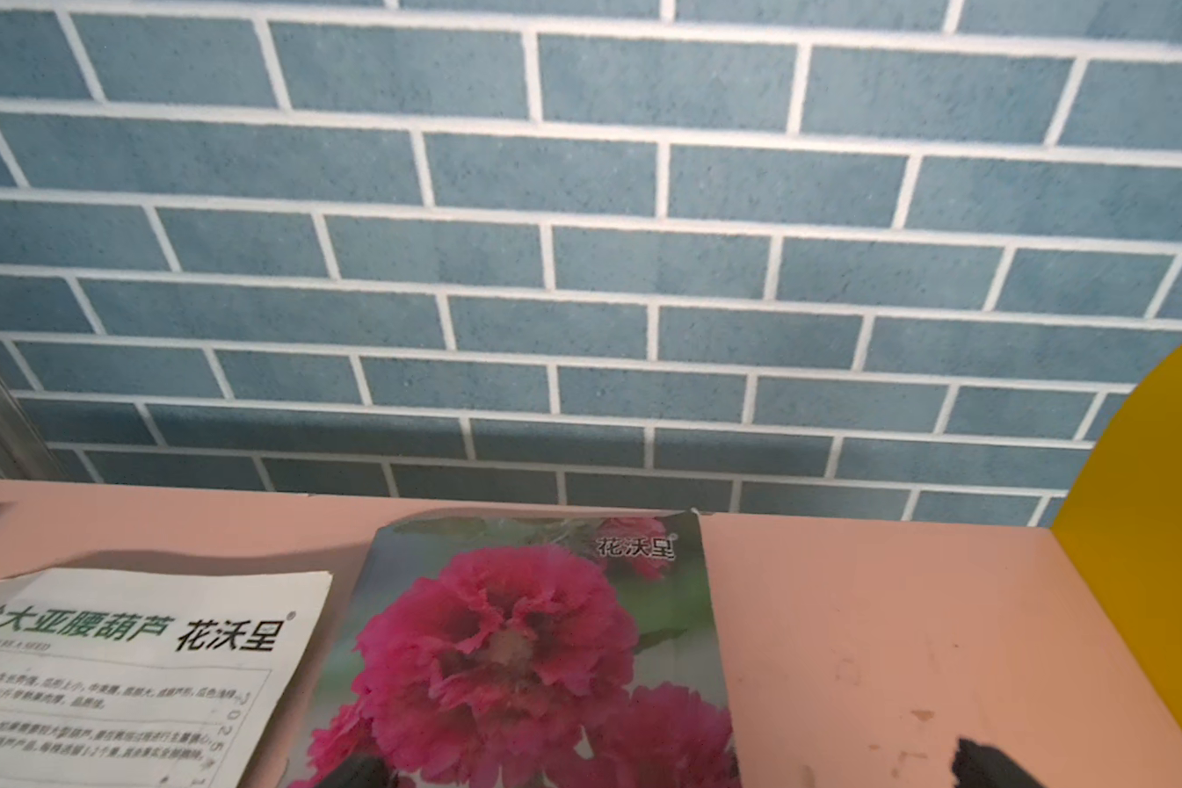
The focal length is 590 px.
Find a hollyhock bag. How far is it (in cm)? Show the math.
Pixel: (521, 666)
Edge pixels: (306, 720), (728, 713)
Apparent span = √((728 - 306)² + (720 - 713)²) = 422 px
Physical span ≈ 11.2 cm
Distance = focal length · physical span / apparent span = 590 · 11.2 / 422 = 15.7 cm
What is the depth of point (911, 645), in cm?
18.1
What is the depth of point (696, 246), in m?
0.321
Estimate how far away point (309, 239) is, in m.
0.327
